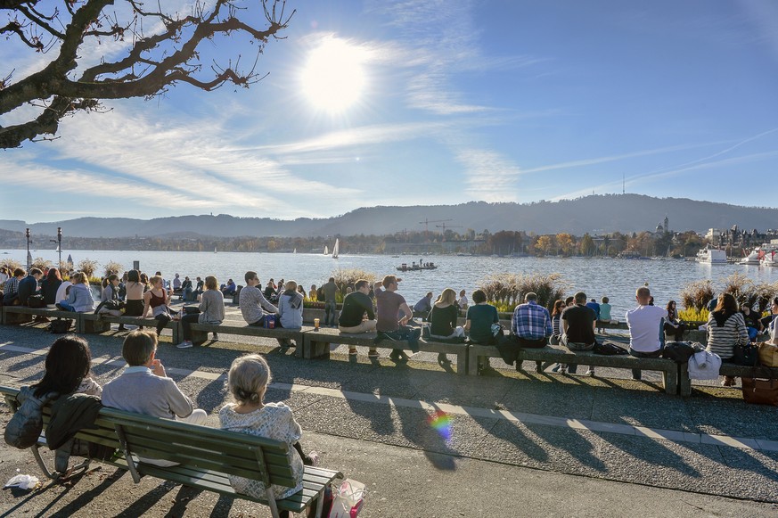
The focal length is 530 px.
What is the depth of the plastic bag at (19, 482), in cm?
438.3
